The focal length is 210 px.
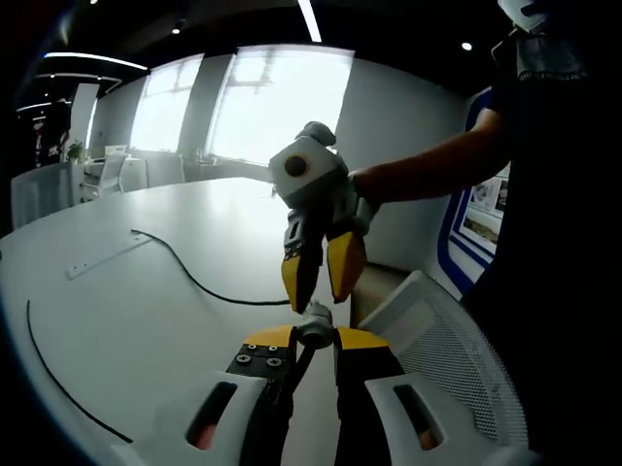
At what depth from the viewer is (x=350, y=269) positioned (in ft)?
0.44

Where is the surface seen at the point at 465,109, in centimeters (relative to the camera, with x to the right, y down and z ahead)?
(184.3, -154.2, 165.0)

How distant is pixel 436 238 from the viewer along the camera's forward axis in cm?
209.1

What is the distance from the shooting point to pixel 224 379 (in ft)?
0.17

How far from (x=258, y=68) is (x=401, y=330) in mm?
3341

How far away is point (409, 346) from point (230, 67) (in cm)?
373.2

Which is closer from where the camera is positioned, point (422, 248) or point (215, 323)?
point (215, 323)

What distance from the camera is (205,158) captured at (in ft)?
8.84

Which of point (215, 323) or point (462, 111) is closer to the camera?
point (215, 323)

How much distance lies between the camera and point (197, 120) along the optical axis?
2552 millimetres

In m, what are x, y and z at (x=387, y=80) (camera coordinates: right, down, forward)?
(0.868, -1.848, 1.825)

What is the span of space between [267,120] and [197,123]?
1.30m

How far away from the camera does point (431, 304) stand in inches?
10.82

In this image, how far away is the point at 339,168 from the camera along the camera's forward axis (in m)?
0.20

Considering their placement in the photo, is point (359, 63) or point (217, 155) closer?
point (359, 63)

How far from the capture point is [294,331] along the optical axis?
108mm

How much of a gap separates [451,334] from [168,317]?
0.44m
